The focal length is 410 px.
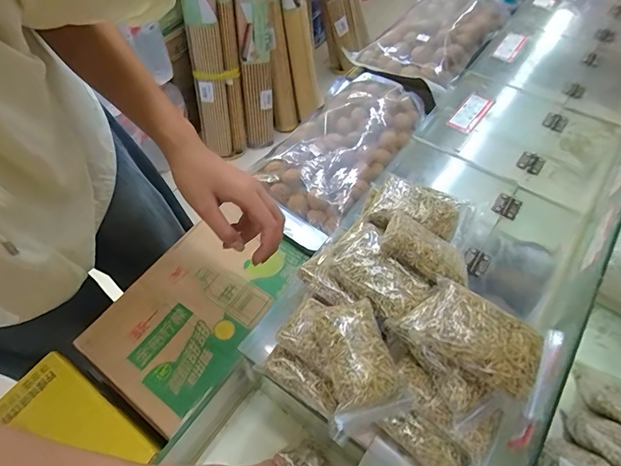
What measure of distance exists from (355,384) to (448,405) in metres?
0.084

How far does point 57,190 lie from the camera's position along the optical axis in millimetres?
348

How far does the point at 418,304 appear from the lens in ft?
1.302

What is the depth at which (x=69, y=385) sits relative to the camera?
464 mm

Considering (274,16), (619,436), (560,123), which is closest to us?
(619,436)

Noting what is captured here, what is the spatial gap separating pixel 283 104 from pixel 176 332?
1.276 metres

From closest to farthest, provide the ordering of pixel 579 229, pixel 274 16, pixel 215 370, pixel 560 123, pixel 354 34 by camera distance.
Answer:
1. pixel 215 370
2. pixel 579 229
3. pixel 560 123
4. pixel 274 16
5. pixel 354 34

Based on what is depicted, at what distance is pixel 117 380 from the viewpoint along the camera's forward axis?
484 mm

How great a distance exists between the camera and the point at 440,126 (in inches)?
26.66

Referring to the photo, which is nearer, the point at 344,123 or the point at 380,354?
the point at 380,354

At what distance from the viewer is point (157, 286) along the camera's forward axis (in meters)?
0.558

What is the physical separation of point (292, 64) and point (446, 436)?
1.415 meters

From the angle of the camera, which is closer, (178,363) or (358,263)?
(358,263)

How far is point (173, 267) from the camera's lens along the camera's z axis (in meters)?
0.577

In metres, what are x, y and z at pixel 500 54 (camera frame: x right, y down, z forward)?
(0.341, -0.323, 0.748)

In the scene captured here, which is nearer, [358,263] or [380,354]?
[380,354]

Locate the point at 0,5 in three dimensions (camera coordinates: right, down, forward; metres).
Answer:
(-0.170, -0.125, 0.211)

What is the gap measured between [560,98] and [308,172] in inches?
16.97

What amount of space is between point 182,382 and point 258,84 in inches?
47.79

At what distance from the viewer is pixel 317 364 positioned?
15.21 inches

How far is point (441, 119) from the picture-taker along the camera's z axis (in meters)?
0.675

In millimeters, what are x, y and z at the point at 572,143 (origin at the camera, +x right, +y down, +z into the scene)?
(374, -129, 604)

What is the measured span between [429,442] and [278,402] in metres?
0.203
